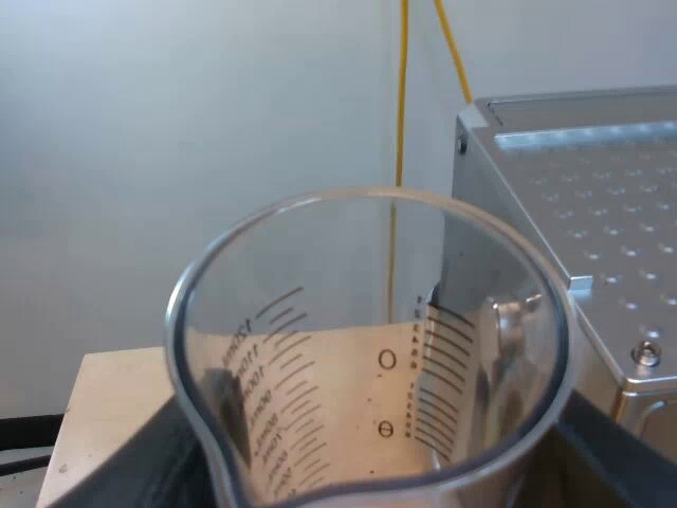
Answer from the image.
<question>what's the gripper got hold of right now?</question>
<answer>it looks like it's holding a clear measuring cup with dark markings.</answer>
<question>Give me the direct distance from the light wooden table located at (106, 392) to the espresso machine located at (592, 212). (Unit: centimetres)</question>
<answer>Approximately 54.7 centimetres</answer>
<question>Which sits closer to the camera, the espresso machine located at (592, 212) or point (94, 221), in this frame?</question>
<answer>The espresso machine located at (592, 212)</answer>
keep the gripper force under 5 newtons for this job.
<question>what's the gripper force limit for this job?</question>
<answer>the gripper force limit is 5 newtons.</answer>
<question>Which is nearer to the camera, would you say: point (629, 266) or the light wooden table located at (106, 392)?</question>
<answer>Point (629, 266)</answer>
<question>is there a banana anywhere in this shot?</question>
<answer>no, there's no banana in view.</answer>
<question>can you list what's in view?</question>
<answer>clear measuring cup, light wooden surface, silver metal machine, yellow cords, black cable, pale wall</answer>
